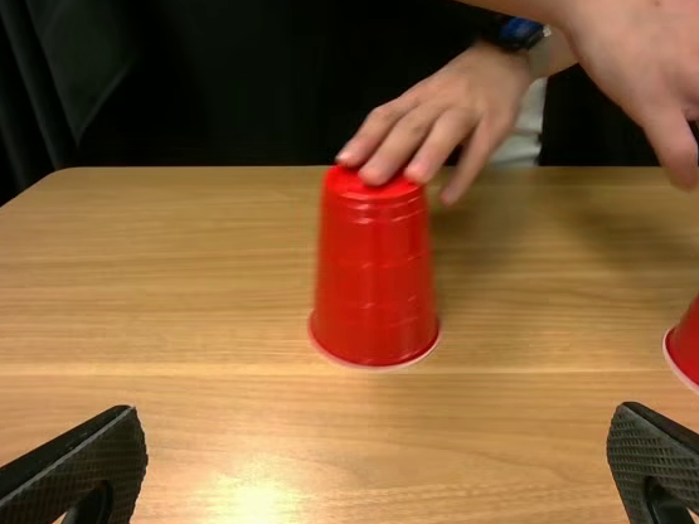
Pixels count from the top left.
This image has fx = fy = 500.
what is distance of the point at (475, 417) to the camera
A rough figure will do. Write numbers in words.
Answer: Eleven inches
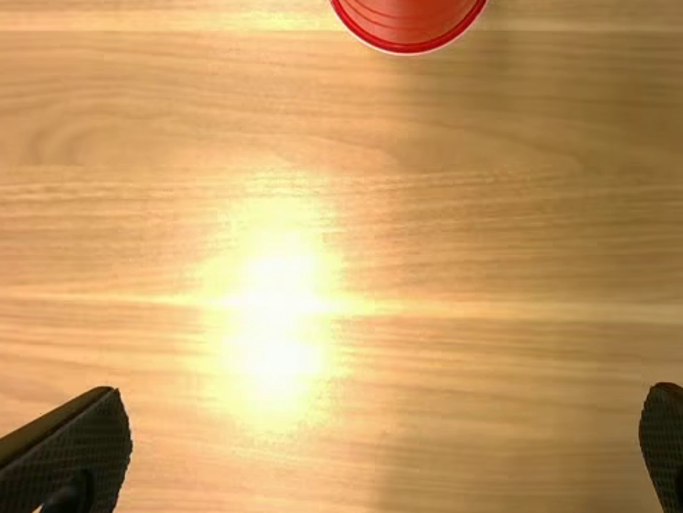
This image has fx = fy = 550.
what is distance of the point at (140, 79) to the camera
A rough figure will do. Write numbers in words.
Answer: Twelve inches
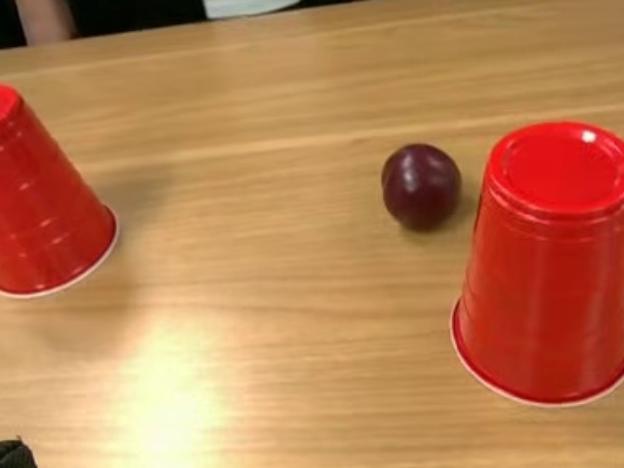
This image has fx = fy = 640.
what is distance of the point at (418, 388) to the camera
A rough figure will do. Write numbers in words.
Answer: Thirteen inches
